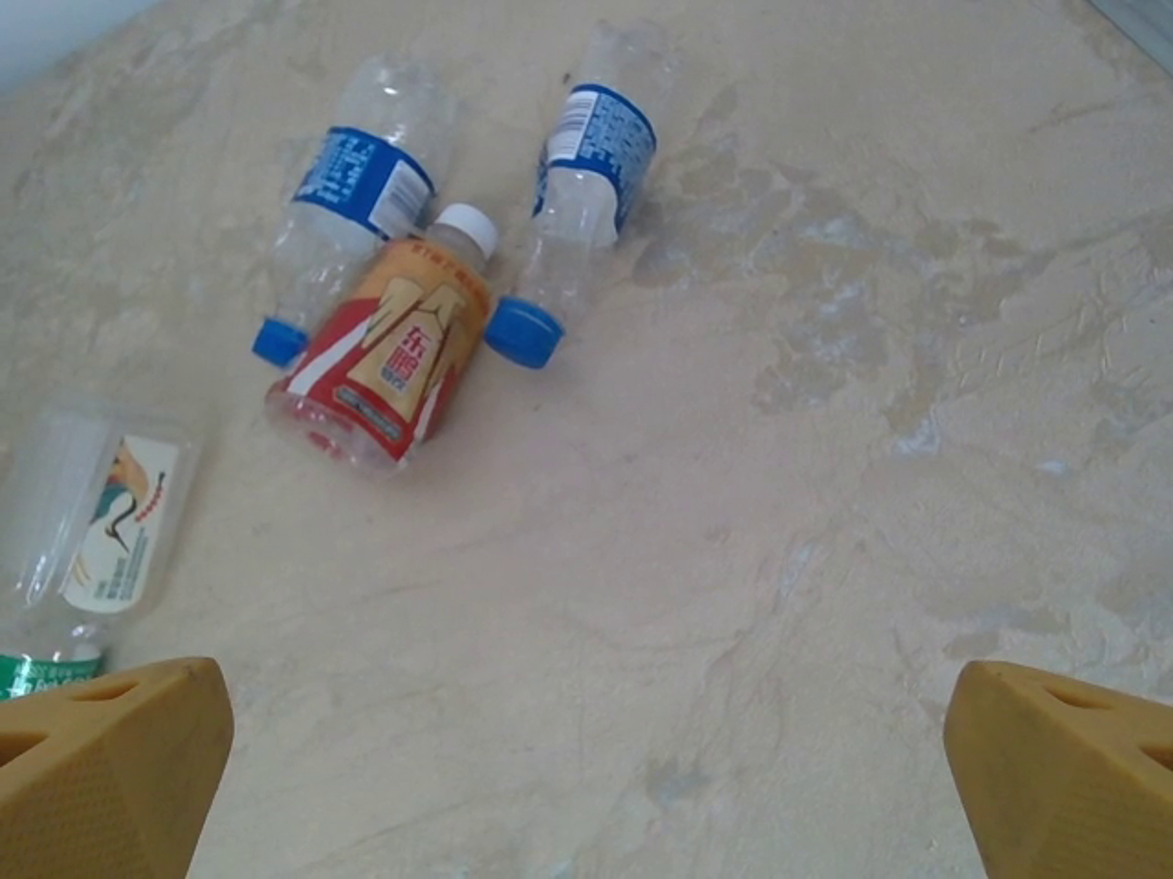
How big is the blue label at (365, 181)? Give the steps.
True size ≈ 5.2 cm
Opposite edges: (315, 160), (423, 206)
Size in pixels = sqrt((423 - 315)^2 + (206 - 160)^2) = 117 px
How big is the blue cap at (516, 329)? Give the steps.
True size ≈ 2.8 cm
Opposite edges: (493, 318), (554, 348)
Size in pixels = sqrt((554 - 493)^2 + (348 - 318)^2) = 68 px
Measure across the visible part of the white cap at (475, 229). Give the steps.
True size ≈ 2.8 cm
Opposite edges: (445, 209), (495, 243)
Size in pixels = sqrt((495 - 445)^2 + (243 - 209)^2) = 60 px
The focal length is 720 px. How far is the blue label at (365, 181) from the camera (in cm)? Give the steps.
Depth = focal length * true size / size in pixels = 720 * 5.2 / 117 = 32.0 cm
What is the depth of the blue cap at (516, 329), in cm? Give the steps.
Depth = focal length * true size / size in pixels = 720 * 2.8 / 68 = 29.6 cm
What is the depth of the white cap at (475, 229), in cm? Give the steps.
Depth = focal length * true size / size in pixels = 720 * 2.8 / 60 = 33.6 cm
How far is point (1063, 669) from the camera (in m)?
0.25
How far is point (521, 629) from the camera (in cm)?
29.7
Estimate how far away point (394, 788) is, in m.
0.29
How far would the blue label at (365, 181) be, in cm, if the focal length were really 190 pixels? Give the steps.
Depth = focal length * true size / size in pixels = 190 * 5.2 / 117 = 8.4 cm
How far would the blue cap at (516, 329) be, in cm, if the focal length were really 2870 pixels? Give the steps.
Depth = focal length * true size / size in pixels = 2870 * 2.8 / 68 = 118.2 cm
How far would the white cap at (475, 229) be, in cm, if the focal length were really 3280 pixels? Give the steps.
Depth = focal length * true size / size in pixels = 3280 * 2.8 / 60 = 153.1 cm
